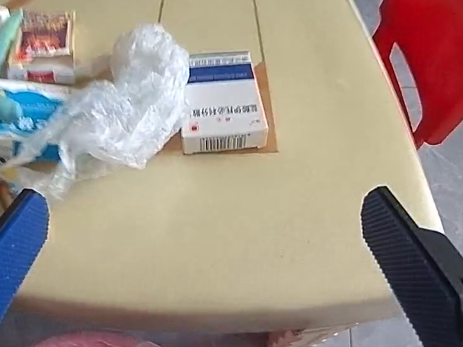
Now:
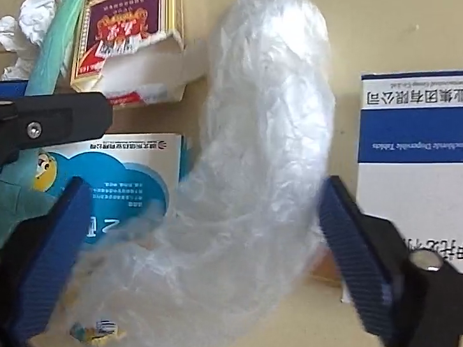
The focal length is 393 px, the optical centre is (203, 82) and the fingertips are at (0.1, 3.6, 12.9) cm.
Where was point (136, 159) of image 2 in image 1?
[54, 95]
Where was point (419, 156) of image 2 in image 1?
[211, 80]
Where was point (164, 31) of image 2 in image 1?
[69, 49]
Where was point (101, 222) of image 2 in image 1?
[35, 120]
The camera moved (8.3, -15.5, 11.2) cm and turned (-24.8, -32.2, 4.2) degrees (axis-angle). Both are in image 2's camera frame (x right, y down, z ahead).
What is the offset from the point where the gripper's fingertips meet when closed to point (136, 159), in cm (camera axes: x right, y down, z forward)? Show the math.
In image 1: (54, 95)
Lens distortion: small
Corrected for the turn = (54, 95) rotated by (24.8, 32.2, -4.2) degrees = (278, -82)
Disparity in y = -82 - 159 = -241 px
Pixels from centre = -82 - 82 = -164 px
Depth = (focal length * move down - pixels from centre * move ahead) / disparity = (393 * (-15.5) - (-164) * 11.2) / (-241) = (-6091.5 - (-1836.8)) / (-241) = -4254.7 / (-241) = 17.7 cm
Right of the camera = (x - centre x) * depth / focal length = (136 - 203) * 17.7 / 393 = -3.0 cm
Down from the camera = (y - centre y) * depth / focal length = (159 - 82) * 17.7 / 393 = 3.5 cm
From the fingertips = (right, down, depth) - fingertips = (-3.0, 3.5, 17.7) - (0.1, 3.6, 12.9) = (-3.1, -0.1, 4.8) cm
Between the fingers? no
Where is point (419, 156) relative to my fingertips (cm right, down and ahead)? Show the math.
In image 1: (211, 80)
Lens distortion: large, but it mostly cancels out here
Corrected for the turn = (211, 80) rotated by (24.8, 32.2, -4.2) degrees = (475, -139)
Disparity in y = -139 - 156 = -295 px
Pixels from centre = -139 - 82 = -221 px
Depth = (focal length * move down - pixels from centre * move ahead) / disparity = (393 * (-15.5) - (-221) * 11.2) / (-295) = (-6091.5 - (-2475.2)) / (-295) = -3616.3 / (-295) = 12.3 cm
Right of the camera ≈ 7.8 cm
Down from the camera ≈ 2.6 cm
From the fingertips = (right, down, depth) - fingertips = (7.8, 2.6, 12.3) - (0.1, 3.6, 12.9) = (7.7, -1.0, -0.6) cm
Between the fingers? no
